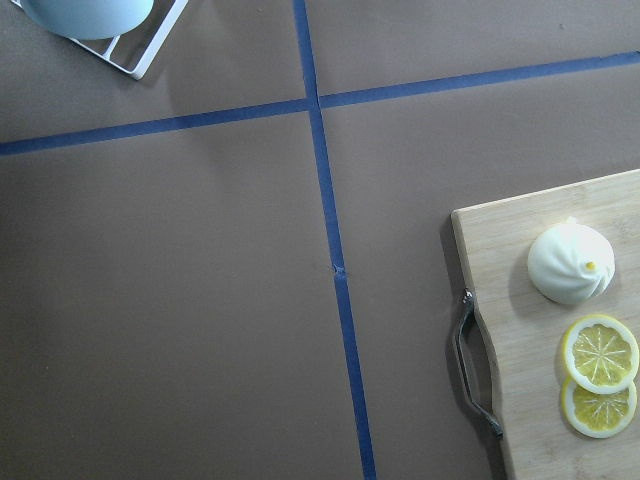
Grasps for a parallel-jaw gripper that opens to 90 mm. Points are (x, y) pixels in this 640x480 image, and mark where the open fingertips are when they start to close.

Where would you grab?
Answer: [[560, 317], [567, 211]]

